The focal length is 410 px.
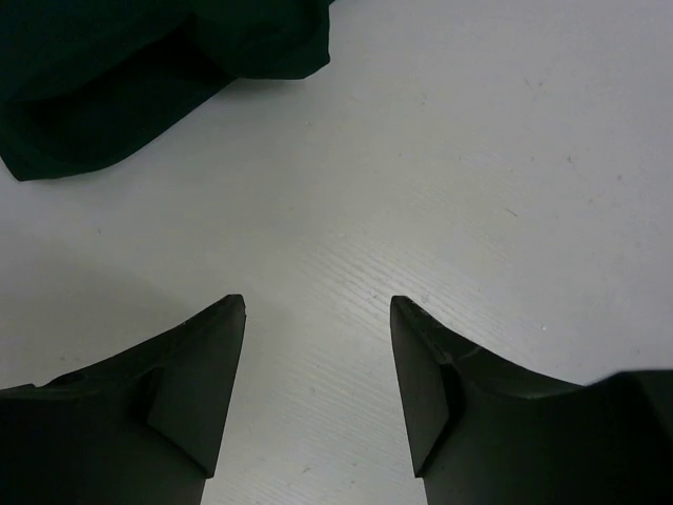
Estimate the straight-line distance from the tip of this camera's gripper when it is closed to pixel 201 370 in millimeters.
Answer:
56

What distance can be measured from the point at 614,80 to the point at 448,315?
0.757 ft

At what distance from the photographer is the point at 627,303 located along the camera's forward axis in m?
0.30

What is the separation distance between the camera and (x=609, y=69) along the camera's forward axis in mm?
314

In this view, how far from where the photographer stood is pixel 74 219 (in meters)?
0.22

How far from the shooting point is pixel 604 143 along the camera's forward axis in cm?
30.6

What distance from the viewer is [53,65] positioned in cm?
16.9

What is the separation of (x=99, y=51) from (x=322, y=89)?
5.02 inches

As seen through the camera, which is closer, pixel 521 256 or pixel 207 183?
pixel 207 183

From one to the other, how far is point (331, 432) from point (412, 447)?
0.14 m

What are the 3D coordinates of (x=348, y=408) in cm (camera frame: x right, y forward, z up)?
(0.6, 24.7, -9.0)

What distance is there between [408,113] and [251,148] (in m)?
0.11

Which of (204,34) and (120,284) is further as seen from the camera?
(120,284)

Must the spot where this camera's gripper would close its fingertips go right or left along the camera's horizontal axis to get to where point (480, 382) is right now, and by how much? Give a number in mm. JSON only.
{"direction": "right", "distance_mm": 30}

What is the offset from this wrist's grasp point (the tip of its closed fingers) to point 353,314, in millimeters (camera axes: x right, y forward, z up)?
(15, 103, -18)

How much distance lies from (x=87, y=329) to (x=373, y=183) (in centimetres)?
18.5

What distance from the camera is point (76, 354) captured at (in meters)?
0.22

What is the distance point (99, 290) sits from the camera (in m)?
0.22

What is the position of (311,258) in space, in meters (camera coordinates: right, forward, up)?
(-0.017, 0.250, 0.000)

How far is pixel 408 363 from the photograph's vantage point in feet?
0.39

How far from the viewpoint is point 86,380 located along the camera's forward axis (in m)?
0.07

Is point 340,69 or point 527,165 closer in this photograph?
point 340,69

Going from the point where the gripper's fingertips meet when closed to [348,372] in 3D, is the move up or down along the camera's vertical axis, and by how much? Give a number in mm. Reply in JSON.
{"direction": "down", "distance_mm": 53}

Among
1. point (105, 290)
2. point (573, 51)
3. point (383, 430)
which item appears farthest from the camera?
point (573, 51)

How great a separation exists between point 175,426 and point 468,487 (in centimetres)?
6.0

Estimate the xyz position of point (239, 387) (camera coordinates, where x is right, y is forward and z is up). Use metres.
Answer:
(-0.057, 0.234, -0.074)

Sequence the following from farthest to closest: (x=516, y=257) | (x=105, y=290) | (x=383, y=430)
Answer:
(x=516, y=257) > (x=383, y=430) > (x=105, y=290)
